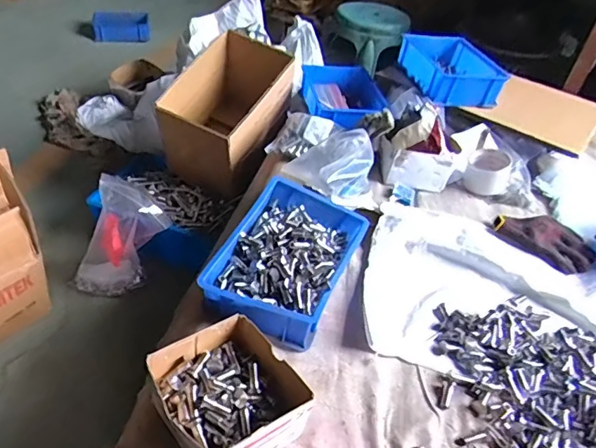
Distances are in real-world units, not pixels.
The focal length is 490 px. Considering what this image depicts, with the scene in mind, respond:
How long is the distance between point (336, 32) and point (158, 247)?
4.629ft

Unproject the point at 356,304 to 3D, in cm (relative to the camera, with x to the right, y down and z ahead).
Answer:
(8.7, 12.2, 75.1)

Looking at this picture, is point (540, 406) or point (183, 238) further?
point (183, 238)

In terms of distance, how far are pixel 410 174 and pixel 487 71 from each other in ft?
1.267

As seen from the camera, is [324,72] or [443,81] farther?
[324,72]

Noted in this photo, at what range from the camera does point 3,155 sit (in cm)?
106.7

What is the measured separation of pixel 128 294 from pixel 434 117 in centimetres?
76.6

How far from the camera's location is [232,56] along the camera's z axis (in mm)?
1305

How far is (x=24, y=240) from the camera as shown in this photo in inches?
36.31

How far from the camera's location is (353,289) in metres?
0.782

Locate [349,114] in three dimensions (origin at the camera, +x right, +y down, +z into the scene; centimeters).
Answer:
(11.1, -23.8, 111.7)

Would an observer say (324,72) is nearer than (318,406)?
No

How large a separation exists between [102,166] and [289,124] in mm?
725

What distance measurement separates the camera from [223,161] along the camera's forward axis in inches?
44.40

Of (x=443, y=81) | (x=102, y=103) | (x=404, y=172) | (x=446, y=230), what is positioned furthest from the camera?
(x=102, y=103)

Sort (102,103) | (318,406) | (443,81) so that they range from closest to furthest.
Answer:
(318,406) → (443,81) → (102,103)

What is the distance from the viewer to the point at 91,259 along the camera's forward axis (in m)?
1.086

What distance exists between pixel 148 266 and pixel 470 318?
704mm

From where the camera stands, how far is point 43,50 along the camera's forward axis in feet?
7.088

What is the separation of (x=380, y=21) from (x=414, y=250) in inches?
57.02

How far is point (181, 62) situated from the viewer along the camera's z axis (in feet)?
5.390

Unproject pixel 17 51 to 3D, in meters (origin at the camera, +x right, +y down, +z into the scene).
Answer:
(-1.241, -0.761, 2.142)

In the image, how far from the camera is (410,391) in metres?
0.660
